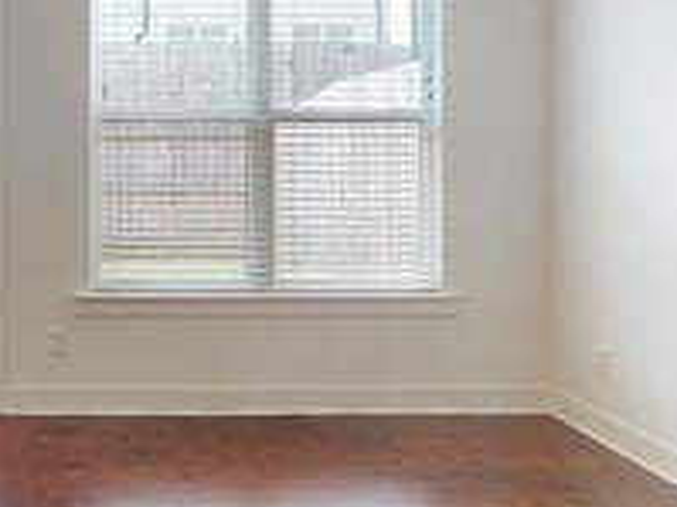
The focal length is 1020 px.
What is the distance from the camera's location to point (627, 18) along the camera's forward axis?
4.76m

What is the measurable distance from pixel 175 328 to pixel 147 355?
19cm

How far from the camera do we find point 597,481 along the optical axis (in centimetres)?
442

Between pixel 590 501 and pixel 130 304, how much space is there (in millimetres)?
2060

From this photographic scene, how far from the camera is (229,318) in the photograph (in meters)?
5.01

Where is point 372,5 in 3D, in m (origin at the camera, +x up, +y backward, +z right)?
(1.21, -5.16, 0.14)

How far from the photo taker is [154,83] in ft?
16.0

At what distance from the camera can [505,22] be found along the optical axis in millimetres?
5262

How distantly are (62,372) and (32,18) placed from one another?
1707 mm

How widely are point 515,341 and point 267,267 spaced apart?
4.05 ft

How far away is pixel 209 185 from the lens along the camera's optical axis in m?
5.00

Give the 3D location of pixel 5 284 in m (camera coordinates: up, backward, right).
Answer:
(-0.16, -4.68, -1.57)

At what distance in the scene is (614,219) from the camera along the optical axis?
16.1 ft

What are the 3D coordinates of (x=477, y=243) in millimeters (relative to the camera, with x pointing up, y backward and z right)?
(57, -5304, 614)

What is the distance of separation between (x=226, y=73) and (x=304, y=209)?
77 centimetres

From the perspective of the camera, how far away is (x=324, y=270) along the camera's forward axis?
5180 millimetres

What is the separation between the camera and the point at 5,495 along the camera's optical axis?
3.64m

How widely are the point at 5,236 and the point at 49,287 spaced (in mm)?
326
